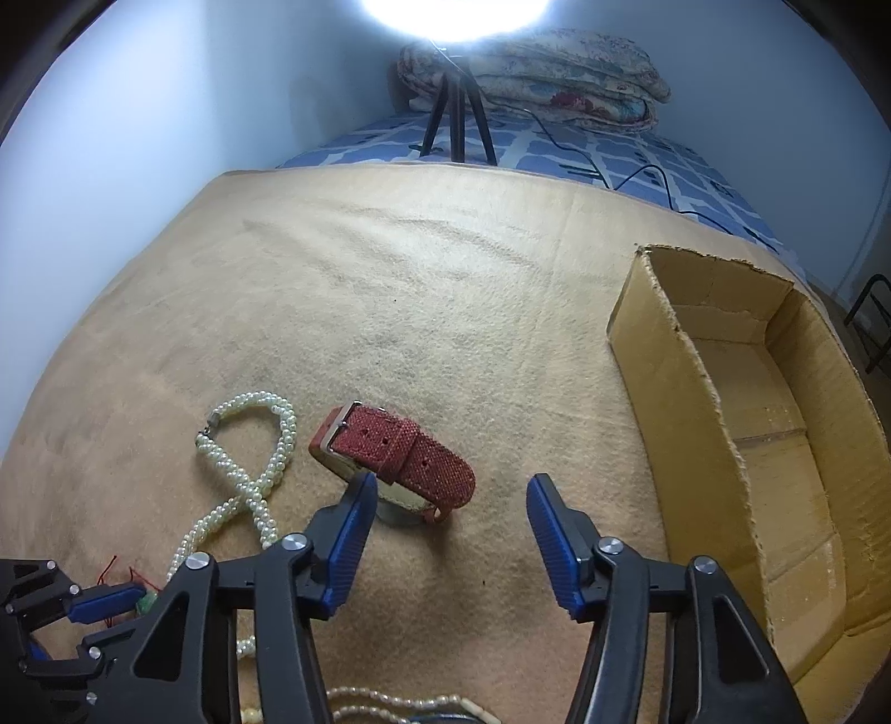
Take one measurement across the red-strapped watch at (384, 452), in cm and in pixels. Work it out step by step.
Physical size ≈ 5.4 cm
Endpoints: (323, 423), (473, 495)
Size in pixels = √((473 - 323)² + (495 - 423)²) = 166 px
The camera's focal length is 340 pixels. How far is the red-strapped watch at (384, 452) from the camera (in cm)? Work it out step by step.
Depth = focal length × physical size / size in pixels = 340 × 5.4 / 166 = 11.1 cm
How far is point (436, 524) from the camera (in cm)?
13.5
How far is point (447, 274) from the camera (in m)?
0.233
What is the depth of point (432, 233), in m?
0.268
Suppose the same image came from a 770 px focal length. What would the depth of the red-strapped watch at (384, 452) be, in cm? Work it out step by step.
Depth = focal length × physical size / size in pixels = 770 × 5.4 / 166 = 25.0 cm
